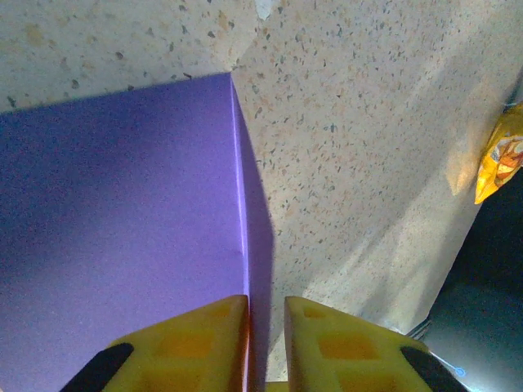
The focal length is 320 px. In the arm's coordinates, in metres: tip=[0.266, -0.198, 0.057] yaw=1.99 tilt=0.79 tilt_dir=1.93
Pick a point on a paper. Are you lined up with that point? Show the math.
Paper: pixel (122, 229)
Spot straight below the gripper: (181, 243)
Error right in the image ≈ -0.019 m
Error up in the image ≈ 0.016 m
Image right, in the arm's axes = (cos(yaw), sin(yaw)) = (cos(1.99), sin(1.99)) = (-0.407, 0.913)
Image up, in the arm's axes = (-sin(yaw), cos(yaw)) = (-0.913, -0.407)
Move = error right × image right + error up × image up = -0.019 × (-0.407, 0.913) + 0.016 × (-0.913, -0.407) = (-0.007, -0.024) m
Goal = tip + move = (0.266, -0.198) + (-0.007, -0.024) = (0.259, -0.222) m
Distance to move = √((-0.007)² + (-0.024)²) = 0.025 m
Lined up (within 0.02 m)? 0.025 ≥ 0.02, so no
